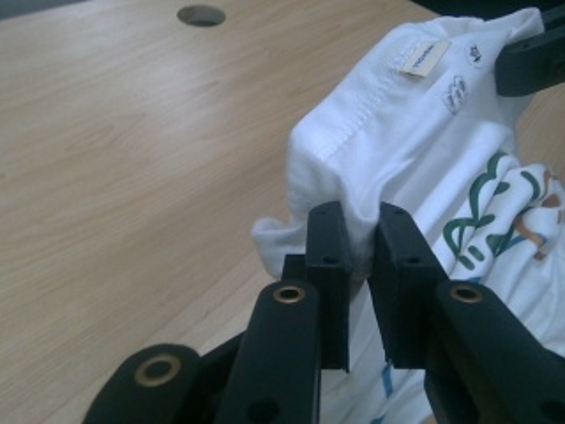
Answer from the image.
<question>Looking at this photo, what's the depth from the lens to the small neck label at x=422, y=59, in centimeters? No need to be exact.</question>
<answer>12</answer>
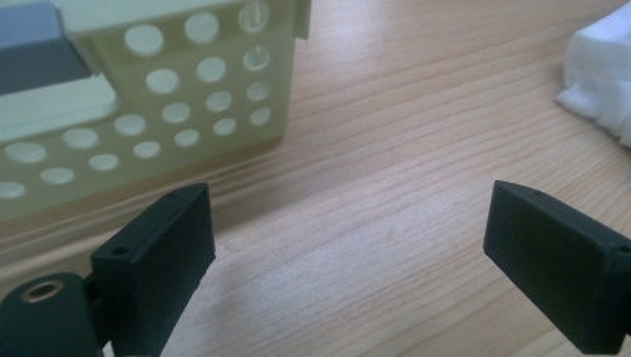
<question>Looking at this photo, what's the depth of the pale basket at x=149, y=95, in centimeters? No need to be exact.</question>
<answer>10</answer>
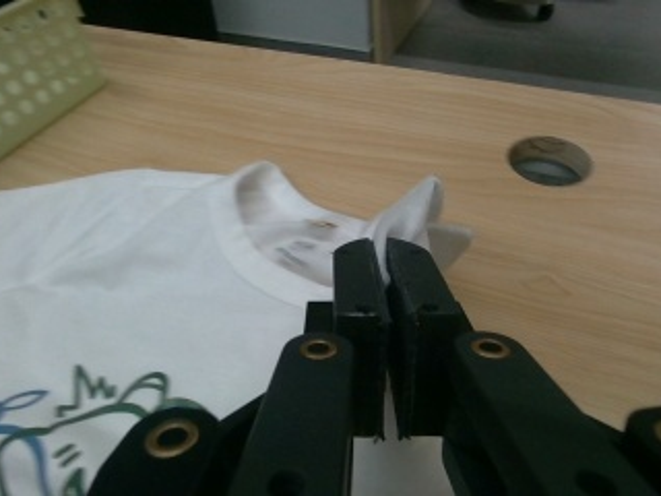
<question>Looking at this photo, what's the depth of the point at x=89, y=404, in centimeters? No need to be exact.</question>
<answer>20</answer>
